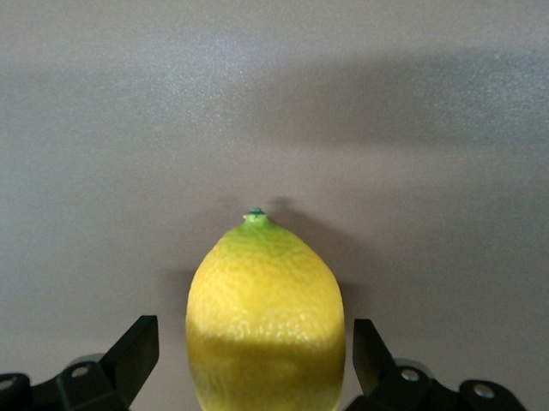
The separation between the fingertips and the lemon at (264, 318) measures 0.067 m.
